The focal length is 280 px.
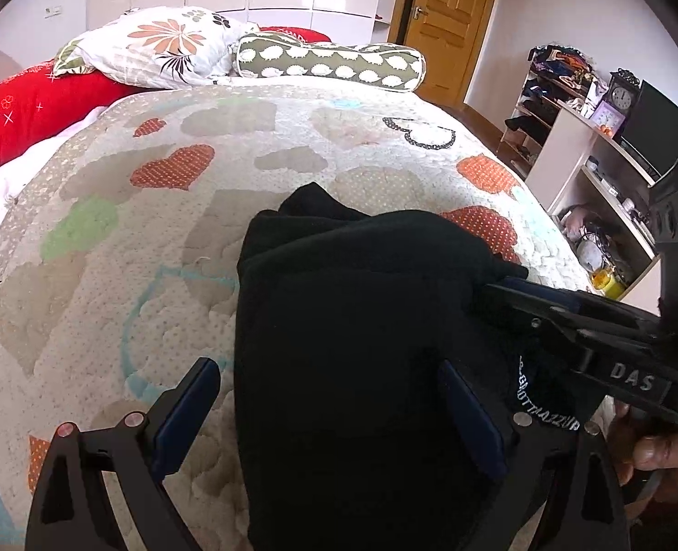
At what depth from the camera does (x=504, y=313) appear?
0.417ft

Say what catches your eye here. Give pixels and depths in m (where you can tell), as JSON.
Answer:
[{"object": "heart-patterned quilt", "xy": [113, 237], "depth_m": 0.167}, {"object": "wooden door", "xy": [447, 36]}, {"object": "small clock", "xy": [622, 95]}, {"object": "floral pillow", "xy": [159, 50]}]

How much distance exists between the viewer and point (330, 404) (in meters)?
0.106

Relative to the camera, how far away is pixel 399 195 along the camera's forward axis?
0.235 meters

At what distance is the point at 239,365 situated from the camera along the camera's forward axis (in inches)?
4.28

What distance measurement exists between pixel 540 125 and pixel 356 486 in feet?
7.272

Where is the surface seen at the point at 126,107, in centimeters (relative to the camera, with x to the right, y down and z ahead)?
(-38.6, -31.3, 33.7)

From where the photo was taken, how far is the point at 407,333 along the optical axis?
0.124 meters

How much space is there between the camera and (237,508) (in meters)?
0.087

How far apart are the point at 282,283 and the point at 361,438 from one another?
0.249 feet

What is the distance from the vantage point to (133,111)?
317 millimetres

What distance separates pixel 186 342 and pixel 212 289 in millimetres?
37

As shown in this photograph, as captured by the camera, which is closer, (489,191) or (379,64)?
(489,191)

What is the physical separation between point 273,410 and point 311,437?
0.061 feet

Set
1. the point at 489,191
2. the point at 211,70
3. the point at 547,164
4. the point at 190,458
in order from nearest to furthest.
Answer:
1. the point at 190,458
2. the point at 489,191
3. the point at 211,70
4. the point at 547,164

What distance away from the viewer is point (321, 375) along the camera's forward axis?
0.111m

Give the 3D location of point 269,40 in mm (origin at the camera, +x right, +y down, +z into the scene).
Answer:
(-133, -474, 405)

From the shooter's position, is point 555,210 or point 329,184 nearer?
point 329,184
